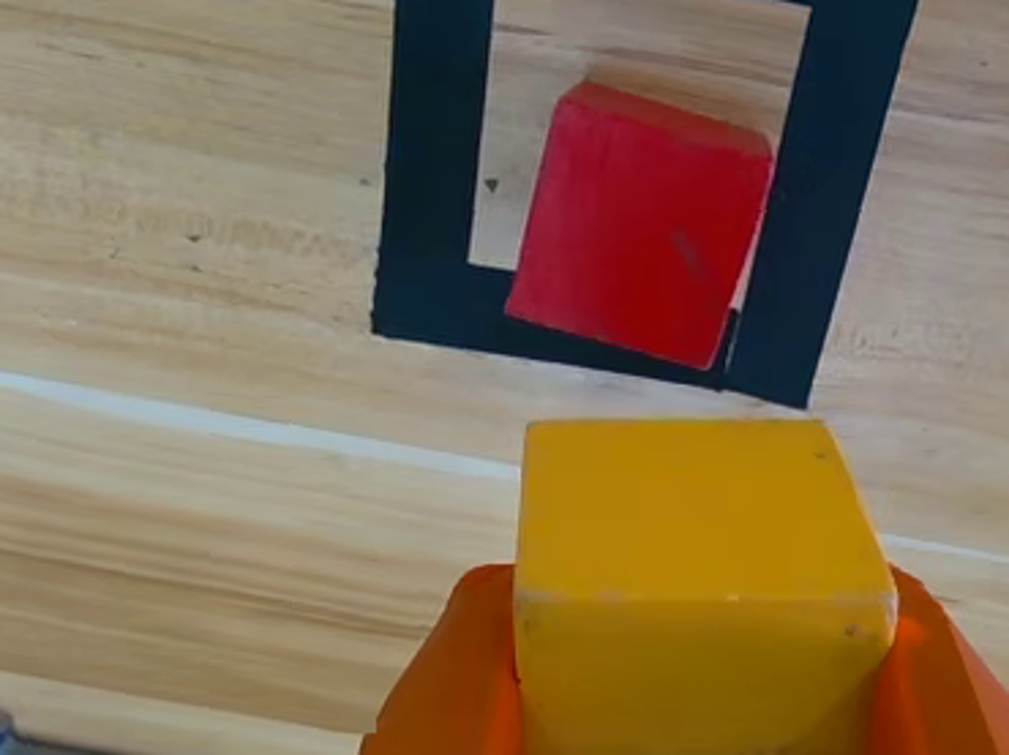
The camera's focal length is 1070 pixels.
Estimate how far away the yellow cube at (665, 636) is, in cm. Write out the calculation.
Real size ≈ 4.1 cm
Edge pixels: (516, 636), (893, 636)
Apparent size = 893 - 516 = 377 px
Distance from the camera = focal length · real size / apparent size = 1070 · 4.1 / 377 = 11.6 cm
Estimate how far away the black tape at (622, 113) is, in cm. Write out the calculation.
Real size ≈ 10.1 cm
Edge pixels: (393, 74), (874, 157)
Apparent size = √((874 - 393)² + (157 - 74)²) = 488 px
Distance from the camera = focal length · real size / apparent size = 1070 · 10.1 / 488 = 22.1 cm
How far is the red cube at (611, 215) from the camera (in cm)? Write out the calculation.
Real size ≈ 3.9 cm
Edge pixels: (534, 194), (747, 254)
Apparent size = √((747 - 534)² + (254 - 194)²) = 221 px
Distance from the camera = focal length · real size / apparent size = 1070 · 3.9 / 221 = 18.9 cm
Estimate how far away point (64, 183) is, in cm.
23.4
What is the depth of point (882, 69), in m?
0.214
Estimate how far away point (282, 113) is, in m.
0.225
